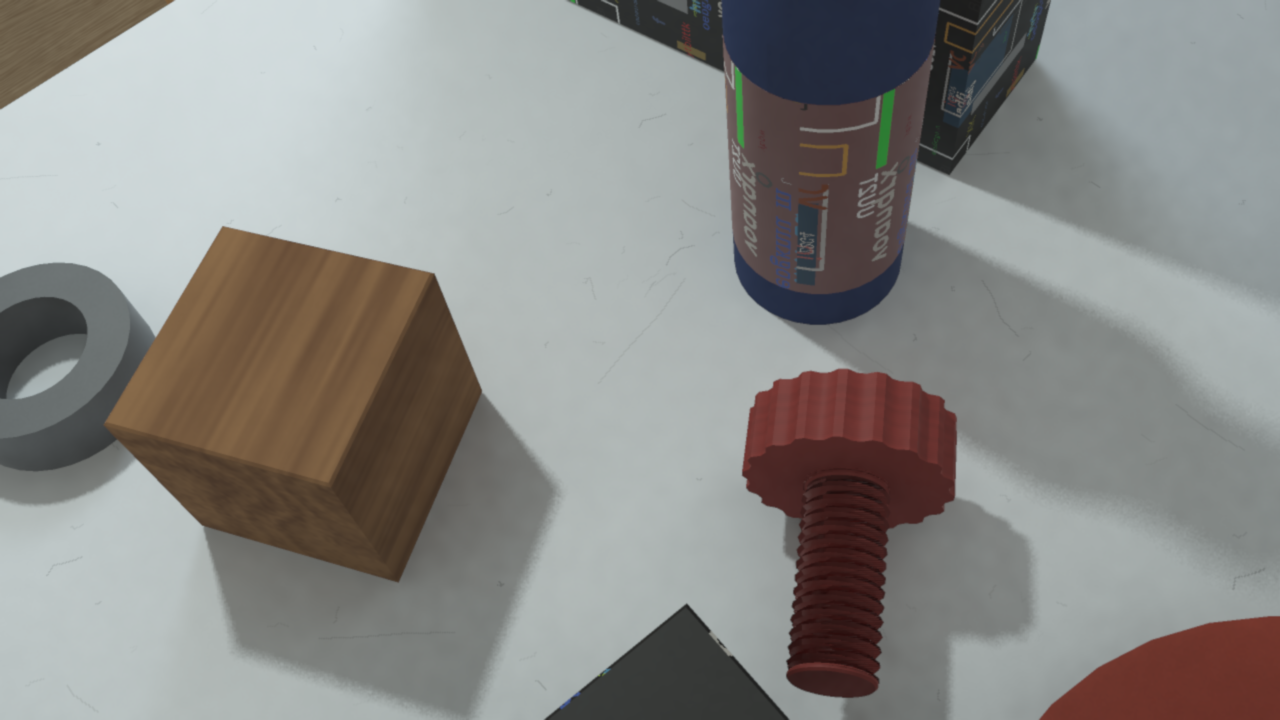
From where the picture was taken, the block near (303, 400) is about 270 millimeters away.
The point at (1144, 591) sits 289 millimeters from the camera.
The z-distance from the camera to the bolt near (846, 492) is 272 millimeters.
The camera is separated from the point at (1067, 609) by 288 millimeters.
